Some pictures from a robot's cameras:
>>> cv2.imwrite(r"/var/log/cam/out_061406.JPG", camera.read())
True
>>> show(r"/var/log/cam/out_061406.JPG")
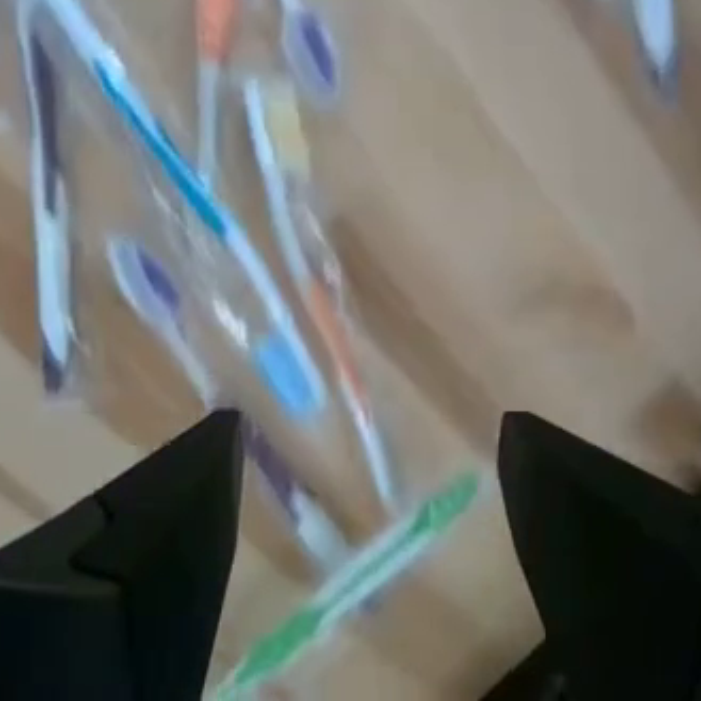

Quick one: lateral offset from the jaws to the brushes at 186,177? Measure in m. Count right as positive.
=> -0.050
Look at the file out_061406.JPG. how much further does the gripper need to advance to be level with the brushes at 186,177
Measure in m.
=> 0.134
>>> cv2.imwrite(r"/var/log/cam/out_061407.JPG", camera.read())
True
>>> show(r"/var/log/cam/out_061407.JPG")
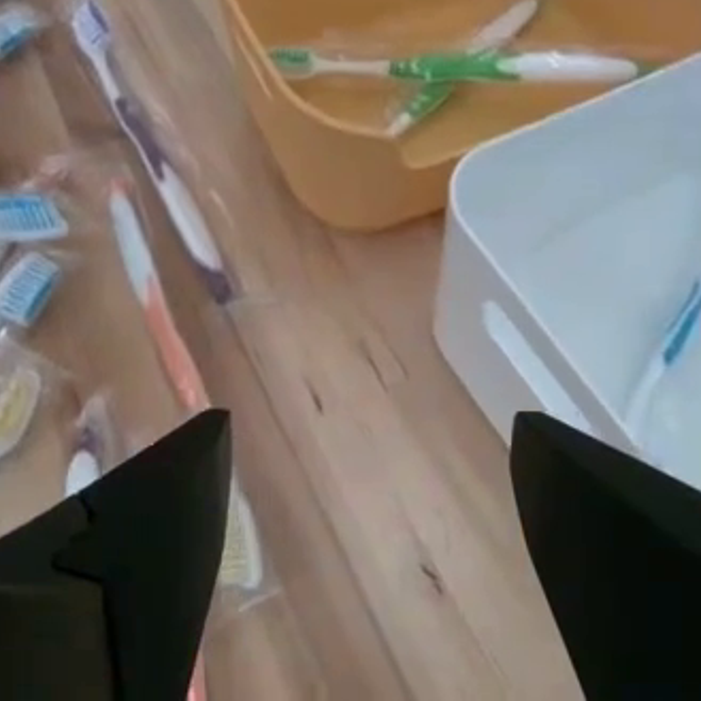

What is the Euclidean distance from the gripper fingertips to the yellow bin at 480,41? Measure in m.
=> 0.293
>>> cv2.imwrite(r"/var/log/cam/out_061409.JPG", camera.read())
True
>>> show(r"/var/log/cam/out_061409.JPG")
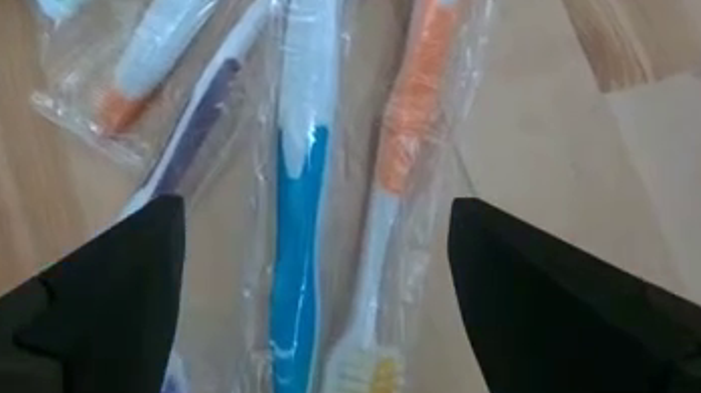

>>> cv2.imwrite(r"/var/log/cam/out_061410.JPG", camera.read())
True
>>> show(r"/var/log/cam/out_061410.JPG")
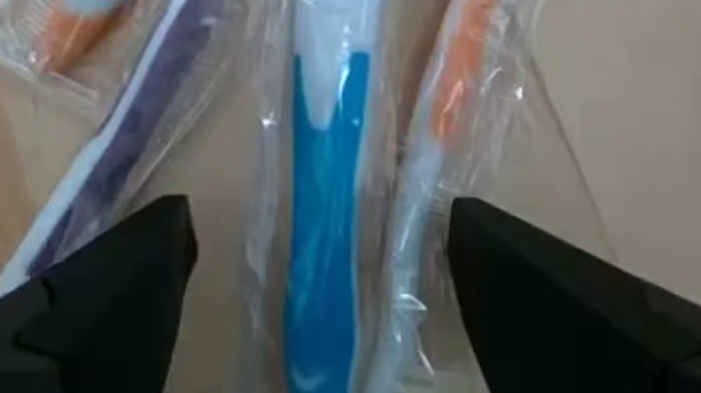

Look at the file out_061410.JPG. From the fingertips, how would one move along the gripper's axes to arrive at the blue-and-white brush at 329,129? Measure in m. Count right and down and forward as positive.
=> [0.001, -0.018, -0.004]
